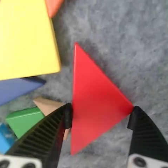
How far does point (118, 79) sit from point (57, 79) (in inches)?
1.88

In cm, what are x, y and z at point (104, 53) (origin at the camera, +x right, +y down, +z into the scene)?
(1.4, -2.2, 11.3)

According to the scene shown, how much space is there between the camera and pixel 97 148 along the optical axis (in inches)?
6.37

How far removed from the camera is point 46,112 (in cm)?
13.4

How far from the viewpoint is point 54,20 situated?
0.10 m

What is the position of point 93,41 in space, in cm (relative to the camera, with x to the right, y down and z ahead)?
(0.6, -2.9, 10.8)

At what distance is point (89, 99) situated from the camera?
0.12 m

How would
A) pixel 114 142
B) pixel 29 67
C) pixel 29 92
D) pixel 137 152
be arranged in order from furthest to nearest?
pixel 114 142, pixel 29 92, pixel 29 67, pixel 137 152

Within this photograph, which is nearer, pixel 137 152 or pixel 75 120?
pixel 137 152

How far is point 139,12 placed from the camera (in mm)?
99

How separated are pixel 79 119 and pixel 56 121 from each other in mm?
24

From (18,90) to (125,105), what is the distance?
0.269ft

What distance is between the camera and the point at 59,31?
0.349ft

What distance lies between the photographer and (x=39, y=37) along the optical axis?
97 mm

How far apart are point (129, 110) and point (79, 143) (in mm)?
52

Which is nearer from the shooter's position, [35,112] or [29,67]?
[29,67]

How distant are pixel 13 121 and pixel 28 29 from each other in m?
0.08

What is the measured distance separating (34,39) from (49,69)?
0.84 inches

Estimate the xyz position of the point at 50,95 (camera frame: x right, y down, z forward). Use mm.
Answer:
(-28, 10, 133)

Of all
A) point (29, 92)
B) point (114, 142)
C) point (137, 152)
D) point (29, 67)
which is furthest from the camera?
point (114, 142)

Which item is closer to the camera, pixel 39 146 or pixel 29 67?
pixel 39 146

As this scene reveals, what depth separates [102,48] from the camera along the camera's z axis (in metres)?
0.11

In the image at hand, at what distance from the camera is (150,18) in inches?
3.94
